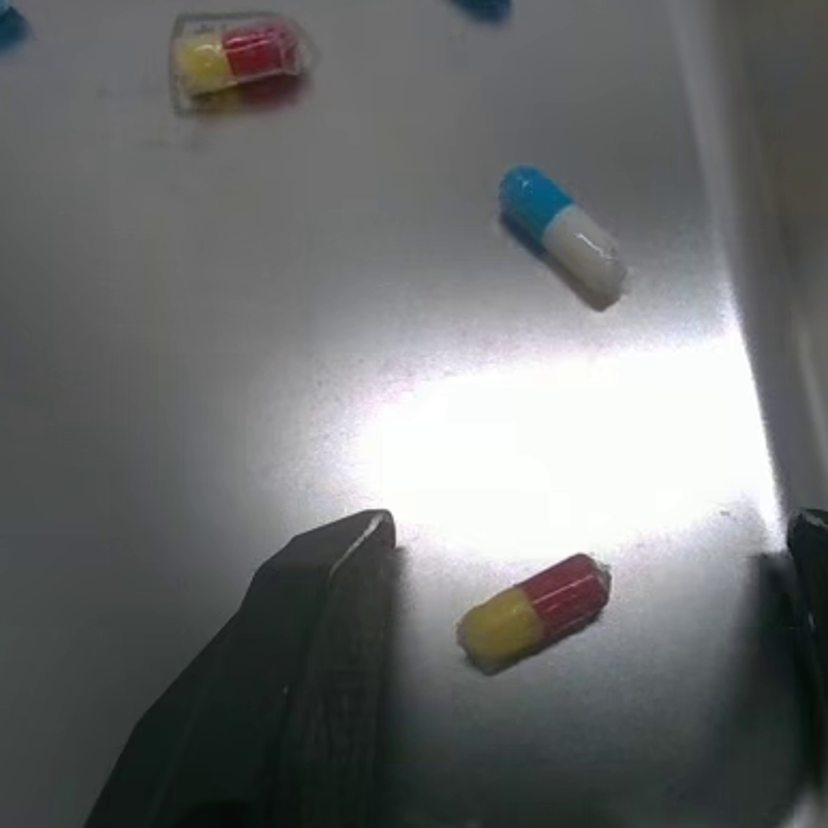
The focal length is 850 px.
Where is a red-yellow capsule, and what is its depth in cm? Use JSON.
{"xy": [535, 608], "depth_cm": 10.2}
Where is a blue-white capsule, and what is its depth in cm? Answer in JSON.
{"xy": [561, 232], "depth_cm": 11.7}
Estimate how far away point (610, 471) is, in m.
0.12
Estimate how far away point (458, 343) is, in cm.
12.1
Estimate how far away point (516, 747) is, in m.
0.10
